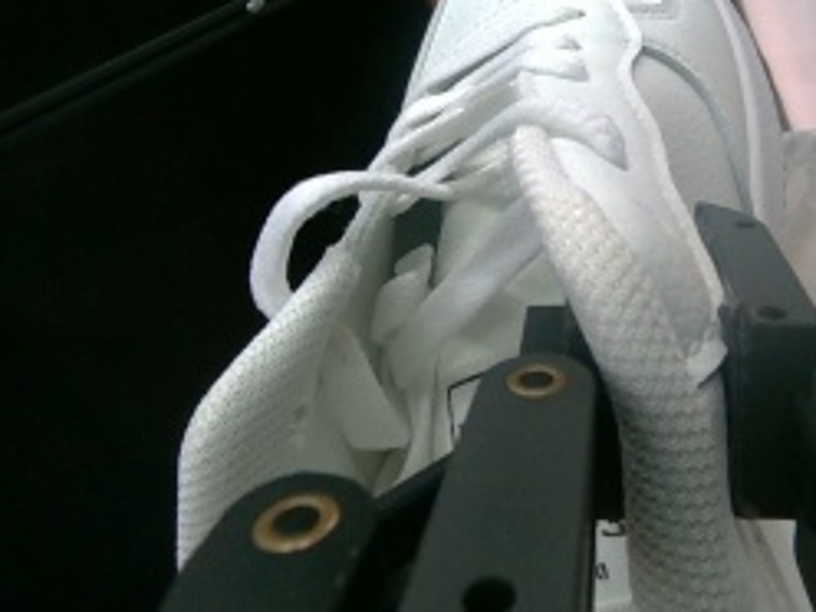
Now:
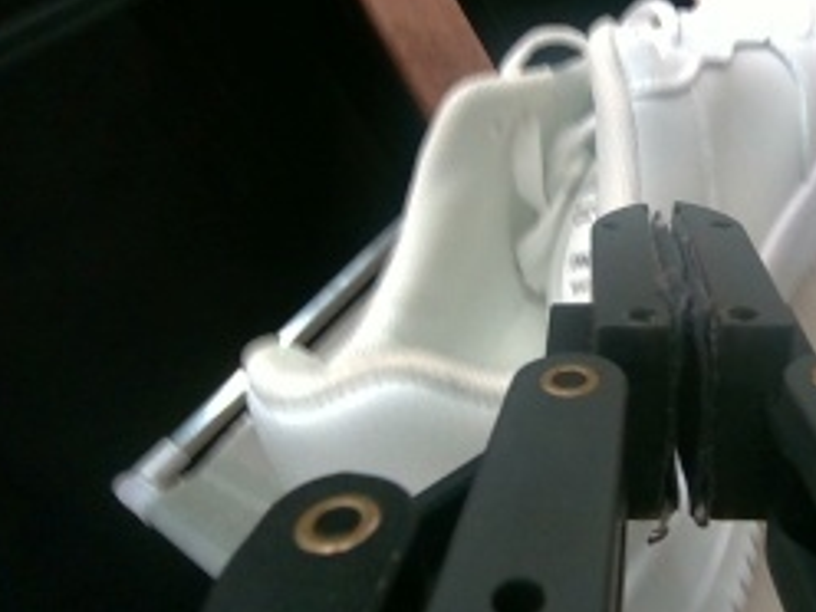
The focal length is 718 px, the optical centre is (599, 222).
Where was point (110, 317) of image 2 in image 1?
[207, 304]
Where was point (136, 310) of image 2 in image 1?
[229, 300]
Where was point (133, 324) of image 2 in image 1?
[225, 311]
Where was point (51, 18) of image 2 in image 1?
[182, 37]
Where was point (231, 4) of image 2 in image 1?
[330, 30]
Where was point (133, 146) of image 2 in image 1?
[238, 152]
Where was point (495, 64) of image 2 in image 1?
hidden
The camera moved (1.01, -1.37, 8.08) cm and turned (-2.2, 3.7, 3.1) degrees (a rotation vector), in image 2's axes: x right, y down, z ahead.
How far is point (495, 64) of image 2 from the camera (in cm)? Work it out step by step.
Same point in image 1: hidden, so can't triangulate
Estimated depth ≈ 146.8 cm
